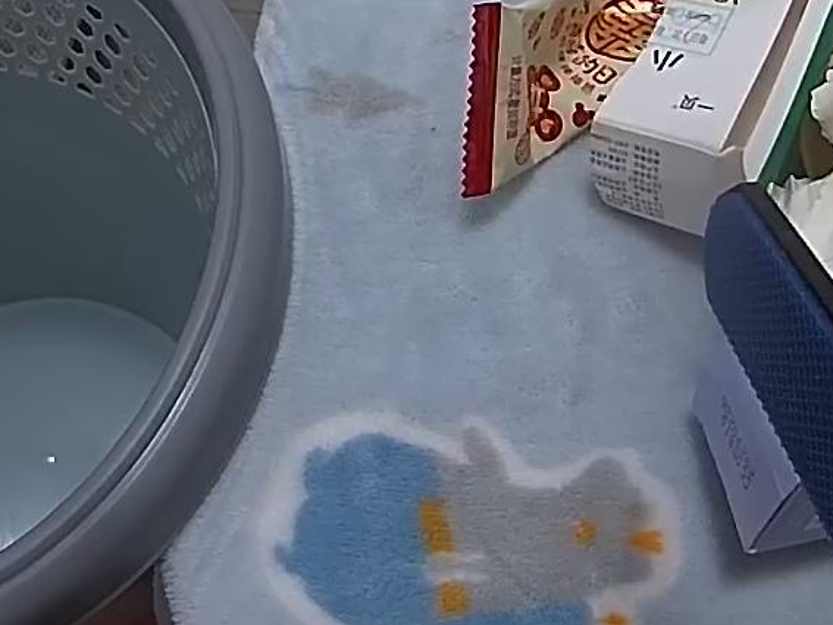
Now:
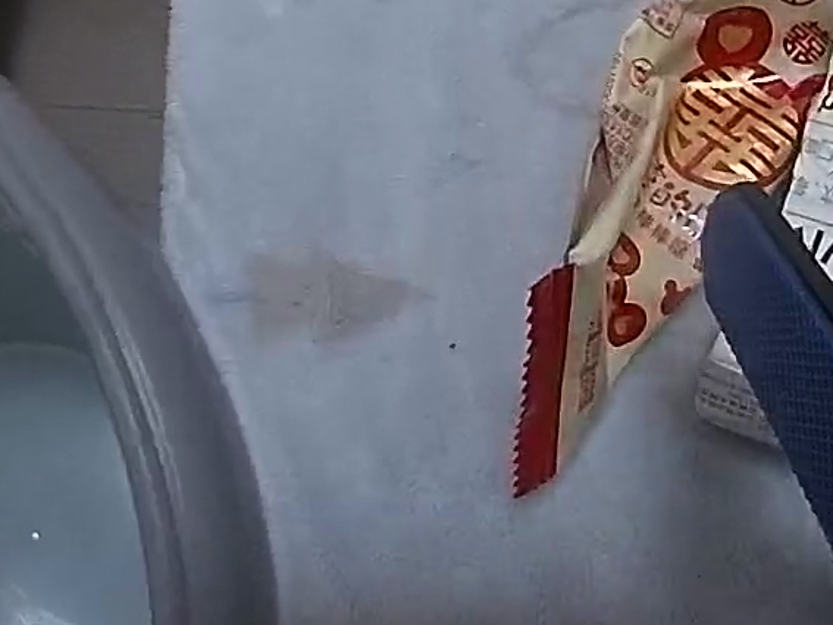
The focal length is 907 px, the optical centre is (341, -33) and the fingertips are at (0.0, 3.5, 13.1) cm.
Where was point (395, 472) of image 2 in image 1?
[387, 197]
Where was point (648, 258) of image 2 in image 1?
[565, 88]
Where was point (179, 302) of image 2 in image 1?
[262, 86]
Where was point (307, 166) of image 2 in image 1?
[353, 28]
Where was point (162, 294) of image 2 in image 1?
[257, 78]
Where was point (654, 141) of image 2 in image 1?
[577, 31]
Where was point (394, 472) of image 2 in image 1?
[386, 197]
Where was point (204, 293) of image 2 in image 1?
[279, 84]
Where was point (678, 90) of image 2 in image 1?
[598, 9]
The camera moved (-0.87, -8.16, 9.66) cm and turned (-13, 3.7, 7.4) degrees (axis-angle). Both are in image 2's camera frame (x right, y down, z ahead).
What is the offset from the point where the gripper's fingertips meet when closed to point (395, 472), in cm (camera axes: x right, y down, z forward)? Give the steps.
Same point in image 1: (387, 197)
Lens distortion: too large to triangulate
Depth ≈ 13.9 cm
Right of the camera ≈ 0.9 cm
Down from the camera ≈ 8.7 cm
Offset = (right, down, depth) - fingertips = (0.9, 8.7, 13.9) - (0.0, 3.5, 13.1) = (0.9, 5.2, 0.8) cm
Between the fingers? no
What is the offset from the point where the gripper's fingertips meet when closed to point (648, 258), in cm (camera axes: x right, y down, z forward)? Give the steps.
Same point in image 1: (565, 88)
Lens distortion: significant, but it mostly cancels in the depth
Corrected for the turn = (565, 88) rotated by (13, -3.7, -7.4) degrees = (504, -144)
Parallax in y = -144 - 258 = -402 px
Pixels from centre = -144 - (-33) = -111 px
Depth = (focal length × move down - pixels from centre × move ahead) / parallax = (907 × (-8.16) - (-111) × 9.66) / (-402) = (-7401.12 - (-1072.26)) / (-402) = -6328.86 / (-402) = 15.7 cm
Right of the camera ≈ 5.8 cm
Down from the camera ≈ 5.5 cm
Offset = (right, down, depth) - fingertips = (5.8, 5.5, 15.7) - (0.0, 3.5, 13.1) = (5.8, 2.0, 2.6) cm
Between the fingers? no
